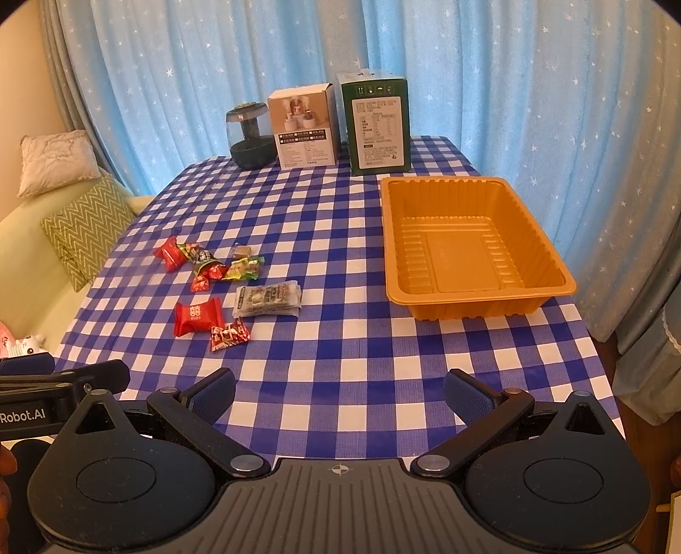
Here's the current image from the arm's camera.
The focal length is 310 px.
What's the z-distance of the spot at pixel [389, 121] from the camera? Answer in centimeters. Digits only.
Answer: 55.4
So which is further, the spot at pixel [135, 177] or the spot at pixel [431, 240]?
Answer: spot at pixel [135, 177]
What depth would a depth sensor at the camera report for the spot at pixel [596, 262]? Answer in centimeters. Digits only.
Answer: 96.2
What depth does the camera see the spot at pixel [329, 27] at? Answer in centimeters. Digits only.
Answer: 60.9
Depth estimate for the spot at pixel [115, 210], please. Answer in centimeters. Digits only.
Answer: 113.0
Under 20 cm from the camera, the spot at pixel [589, 381]?
Answer: No
